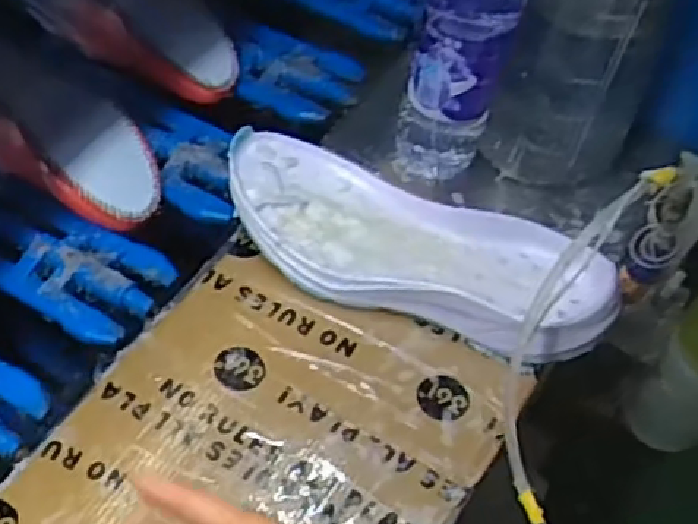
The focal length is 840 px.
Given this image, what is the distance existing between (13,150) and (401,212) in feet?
1.092

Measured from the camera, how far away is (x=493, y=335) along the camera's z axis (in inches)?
22.21

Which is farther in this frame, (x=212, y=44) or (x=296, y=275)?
(x=212, y=44)

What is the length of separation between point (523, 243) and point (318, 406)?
0.193 metres

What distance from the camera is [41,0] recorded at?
770mm

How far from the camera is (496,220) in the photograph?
1.998 feet

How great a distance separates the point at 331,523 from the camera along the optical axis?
49.0 cm

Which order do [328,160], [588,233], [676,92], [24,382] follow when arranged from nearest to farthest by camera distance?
[588,233]
[24,382]
[328,160]
[676,92]

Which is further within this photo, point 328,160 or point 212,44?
point 212,44

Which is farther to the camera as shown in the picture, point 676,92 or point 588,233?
point 676,92

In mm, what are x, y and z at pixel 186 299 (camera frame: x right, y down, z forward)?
(-113, 26, 577)

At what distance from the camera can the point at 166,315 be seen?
56.7cm

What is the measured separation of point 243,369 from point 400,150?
23.9 centimetres

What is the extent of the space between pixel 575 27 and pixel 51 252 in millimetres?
409

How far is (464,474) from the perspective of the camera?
0.521 m

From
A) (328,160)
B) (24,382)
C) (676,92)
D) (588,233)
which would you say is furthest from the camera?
(676,92)

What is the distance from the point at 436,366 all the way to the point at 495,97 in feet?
0.688

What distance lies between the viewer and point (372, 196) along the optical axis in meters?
0.621

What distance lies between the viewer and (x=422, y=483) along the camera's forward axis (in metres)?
0.514

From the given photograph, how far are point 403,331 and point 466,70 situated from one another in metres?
0.179

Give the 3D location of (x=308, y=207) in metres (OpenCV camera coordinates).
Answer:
(-0.031, -0.039, 0.616)

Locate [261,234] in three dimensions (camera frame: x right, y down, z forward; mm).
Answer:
(-62, -18, 589)

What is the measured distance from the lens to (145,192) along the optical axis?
2.213ft
